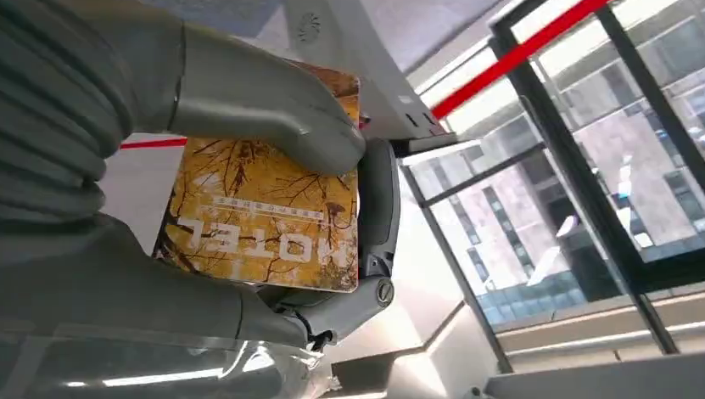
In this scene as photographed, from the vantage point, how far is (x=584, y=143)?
2995mm

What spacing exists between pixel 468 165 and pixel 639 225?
1464 mm

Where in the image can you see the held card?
(265,210)

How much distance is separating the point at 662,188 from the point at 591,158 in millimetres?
512

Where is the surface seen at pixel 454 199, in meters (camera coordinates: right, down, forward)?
(1.068, -0.004, 3.860)

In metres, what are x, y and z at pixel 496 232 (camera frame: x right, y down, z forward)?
(1.440, 0.327, 3.664)

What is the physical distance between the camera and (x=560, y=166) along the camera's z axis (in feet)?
10.08

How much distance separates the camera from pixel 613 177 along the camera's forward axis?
2918mm

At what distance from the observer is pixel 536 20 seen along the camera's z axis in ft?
9.98

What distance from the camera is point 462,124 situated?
3.62 metres

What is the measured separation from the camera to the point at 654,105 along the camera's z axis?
8.704ft

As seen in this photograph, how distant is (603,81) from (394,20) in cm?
172.1

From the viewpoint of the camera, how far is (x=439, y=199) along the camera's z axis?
12.968 feet

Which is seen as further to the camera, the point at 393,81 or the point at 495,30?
the point at 495,30

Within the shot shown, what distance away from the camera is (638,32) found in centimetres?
264.2

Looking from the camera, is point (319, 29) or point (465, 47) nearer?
point (319, 29)

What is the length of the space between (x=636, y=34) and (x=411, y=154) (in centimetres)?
281.0

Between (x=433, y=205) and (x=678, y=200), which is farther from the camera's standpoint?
(x=433, y=205)
